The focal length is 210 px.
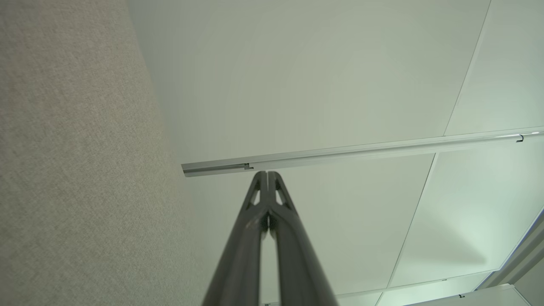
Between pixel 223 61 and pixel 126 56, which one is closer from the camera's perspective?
pixel 126 56

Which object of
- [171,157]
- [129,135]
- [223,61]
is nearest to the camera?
[129,135]

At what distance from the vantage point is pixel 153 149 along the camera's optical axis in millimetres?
304

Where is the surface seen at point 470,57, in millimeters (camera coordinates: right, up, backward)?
(491, 222, -491)

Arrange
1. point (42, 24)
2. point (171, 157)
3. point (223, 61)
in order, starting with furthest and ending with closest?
point (223, 61), point (171, 157), point (42, 24)

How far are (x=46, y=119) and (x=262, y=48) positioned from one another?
0.418 meters

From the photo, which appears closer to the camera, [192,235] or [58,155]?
[58,155]

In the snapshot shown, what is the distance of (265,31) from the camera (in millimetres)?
466

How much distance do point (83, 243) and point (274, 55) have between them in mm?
463

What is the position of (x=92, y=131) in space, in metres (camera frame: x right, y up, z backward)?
(-0.169, 0.015, -0.194)

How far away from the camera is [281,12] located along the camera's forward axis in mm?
452

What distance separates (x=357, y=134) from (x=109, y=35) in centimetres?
56.3

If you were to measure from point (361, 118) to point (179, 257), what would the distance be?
525 millimetres

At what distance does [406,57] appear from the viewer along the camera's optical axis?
1.603 ft

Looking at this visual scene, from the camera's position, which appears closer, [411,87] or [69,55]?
[69,55]

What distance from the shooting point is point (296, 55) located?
19.12 inches

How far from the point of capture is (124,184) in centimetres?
23.0

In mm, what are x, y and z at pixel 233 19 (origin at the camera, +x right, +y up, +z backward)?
(-82, 283, -459)

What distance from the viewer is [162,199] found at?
1.024ft

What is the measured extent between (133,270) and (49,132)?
0.170 metres

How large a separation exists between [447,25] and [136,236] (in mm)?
714

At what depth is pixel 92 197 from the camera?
0.185m

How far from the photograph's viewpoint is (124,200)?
22.7 cm
